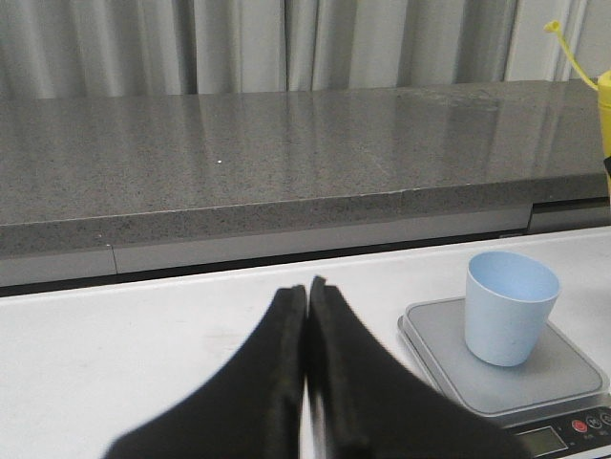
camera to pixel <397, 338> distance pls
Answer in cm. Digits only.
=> 50.6
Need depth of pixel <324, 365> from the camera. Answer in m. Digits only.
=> 0.088
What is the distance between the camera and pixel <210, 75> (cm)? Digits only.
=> 112.0
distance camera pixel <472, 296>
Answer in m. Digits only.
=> 0.404
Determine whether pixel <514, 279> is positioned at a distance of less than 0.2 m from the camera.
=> No.
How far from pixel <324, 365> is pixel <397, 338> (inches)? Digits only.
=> 17.4
